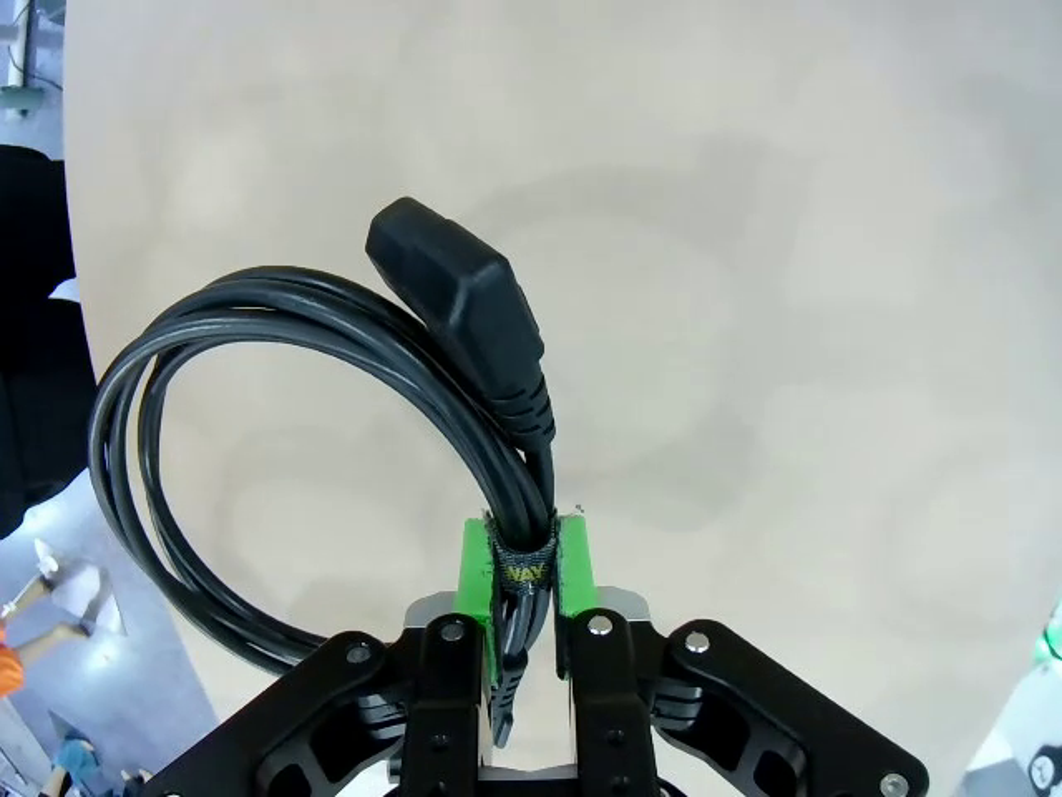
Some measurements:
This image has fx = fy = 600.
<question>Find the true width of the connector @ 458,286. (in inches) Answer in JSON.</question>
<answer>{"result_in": 0.7}</answer>
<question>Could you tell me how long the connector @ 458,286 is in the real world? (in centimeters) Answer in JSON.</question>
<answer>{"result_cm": 5.1}</answer>
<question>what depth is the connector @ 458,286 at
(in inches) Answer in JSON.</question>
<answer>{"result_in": 3.9}</answer>
